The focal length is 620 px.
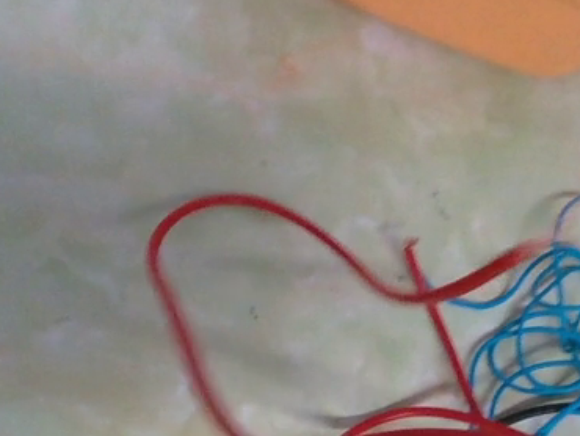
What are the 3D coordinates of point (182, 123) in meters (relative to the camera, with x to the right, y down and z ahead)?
(-0.032, -0.029, 0.196)

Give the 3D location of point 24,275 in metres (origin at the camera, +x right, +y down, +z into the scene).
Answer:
(-0.070, 0.015, 0.171)

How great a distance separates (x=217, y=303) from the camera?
0.18m

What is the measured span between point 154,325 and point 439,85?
0.14 meters

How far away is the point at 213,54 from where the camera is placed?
20.5 cm

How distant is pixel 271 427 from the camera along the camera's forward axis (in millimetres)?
181

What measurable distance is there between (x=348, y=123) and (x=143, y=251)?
8.2 cm

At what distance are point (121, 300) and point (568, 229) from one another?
0.555 feet

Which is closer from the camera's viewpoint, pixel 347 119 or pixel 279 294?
pixel 279 294

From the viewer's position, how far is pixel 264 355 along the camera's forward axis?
0.18m

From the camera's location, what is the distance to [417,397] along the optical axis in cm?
19.7

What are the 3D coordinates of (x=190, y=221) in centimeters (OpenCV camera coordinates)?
(-2.9, 0.1, 18.9)

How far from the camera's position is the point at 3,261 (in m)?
0.17

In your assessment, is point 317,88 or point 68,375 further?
point 317,88

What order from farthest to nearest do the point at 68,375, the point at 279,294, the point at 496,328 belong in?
the point at 496,328
the point at 279,294
the point at 68,375

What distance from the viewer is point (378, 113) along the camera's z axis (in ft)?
0.72

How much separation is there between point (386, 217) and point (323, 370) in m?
0.06

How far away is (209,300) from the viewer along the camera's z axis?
0.605ft

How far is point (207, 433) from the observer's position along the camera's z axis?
0.573 feet

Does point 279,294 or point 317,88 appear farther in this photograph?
point 317,88

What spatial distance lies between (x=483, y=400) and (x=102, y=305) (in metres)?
0.13

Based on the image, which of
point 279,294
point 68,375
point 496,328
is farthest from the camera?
point 496,328
